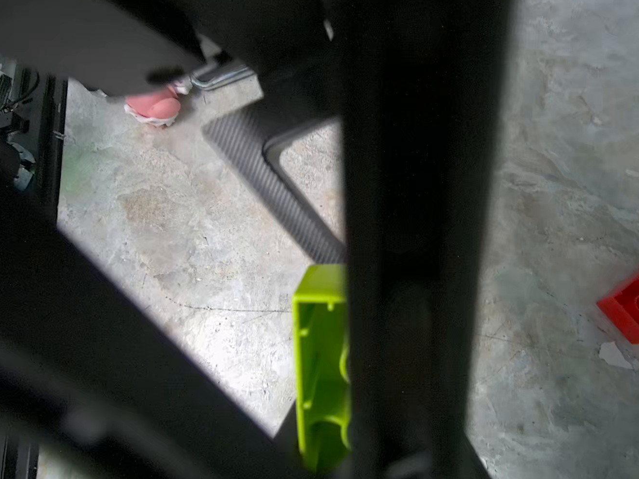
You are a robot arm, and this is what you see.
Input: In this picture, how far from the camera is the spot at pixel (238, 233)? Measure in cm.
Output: Approx. 29.2 centimetres
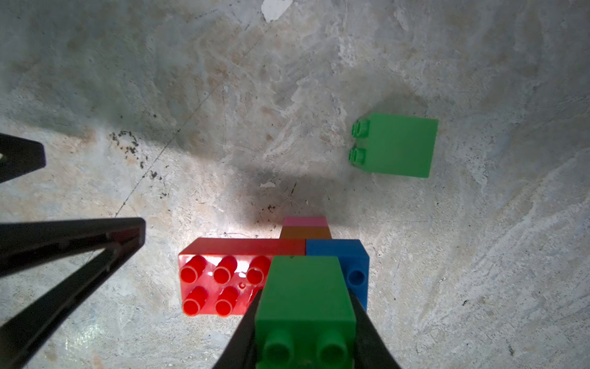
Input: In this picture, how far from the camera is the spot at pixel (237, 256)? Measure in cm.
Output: Approx. 9.9 centimetres
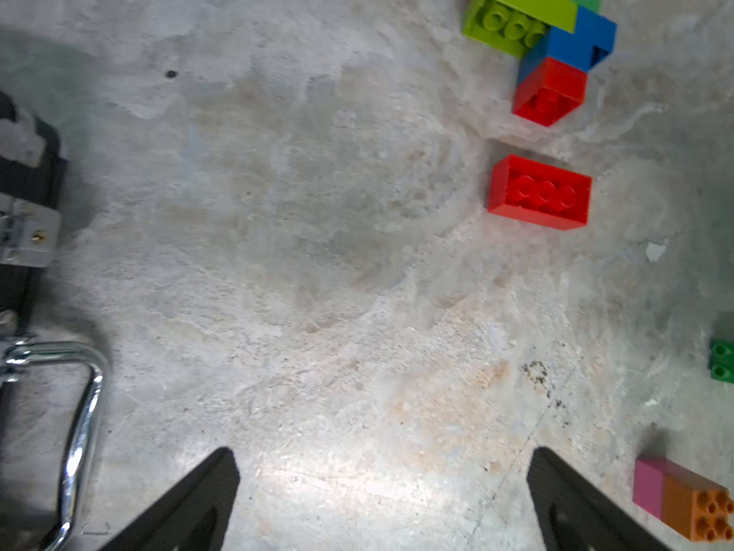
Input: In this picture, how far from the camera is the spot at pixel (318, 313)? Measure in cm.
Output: Approx. 19.6 centimetres
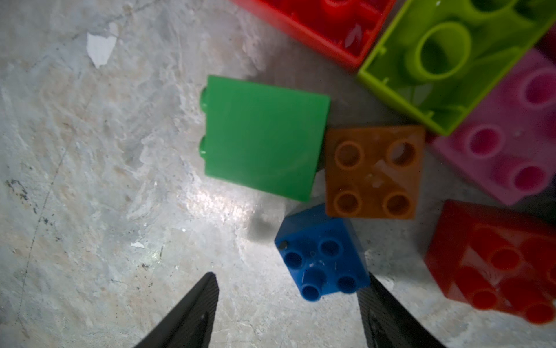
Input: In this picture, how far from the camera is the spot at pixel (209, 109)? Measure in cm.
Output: Approx. 6.3 centimetres
